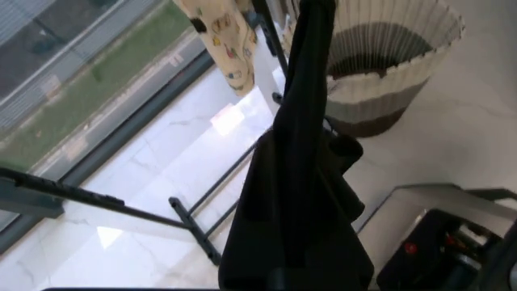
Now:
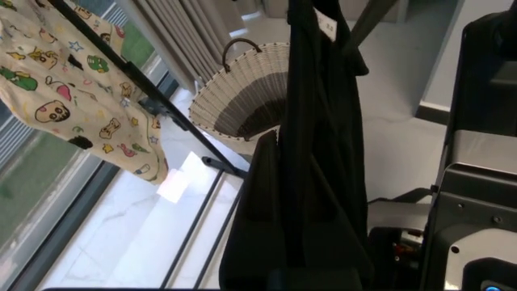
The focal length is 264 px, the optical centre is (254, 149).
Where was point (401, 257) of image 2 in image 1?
[447, 249]
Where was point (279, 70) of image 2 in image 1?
[389, 21]
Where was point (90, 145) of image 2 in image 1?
[205, 29]
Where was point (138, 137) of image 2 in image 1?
[236, 45]
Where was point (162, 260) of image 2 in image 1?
[212, 173]
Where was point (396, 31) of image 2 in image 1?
out of view
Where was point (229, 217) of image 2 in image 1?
hidden
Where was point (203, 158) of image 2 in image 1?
[274, 94]
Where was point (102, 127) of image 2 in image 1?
[217, 18]
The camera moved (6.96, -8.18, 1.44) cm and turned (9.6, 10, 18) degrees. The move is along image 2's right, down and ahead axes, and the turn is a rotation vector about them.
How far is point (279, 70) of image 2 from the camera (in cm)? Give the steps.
Match in image 1: (389, 21)
Lens distortion: small
Without the rotation = (389, 21) rotated by (-9.6, -10, -18) degrees = (296, 53)
Shift in x = 296 − 279 = 17 px
Pixels from centre = 296 − 254 = 42 px
Depth = (focal length × move right − pixels from centre × move ahead) / shift = (264 × 6.96 − 42 × 1.44) / 17 = (1837.44 − 60.48) / 17 = 1776.96 / 17 = 104.5 cm
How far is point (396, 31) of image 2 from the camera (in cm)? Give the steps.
Match in image 1: out of view, so can't triangulate
Estimated depth ≈ 134.8 cm
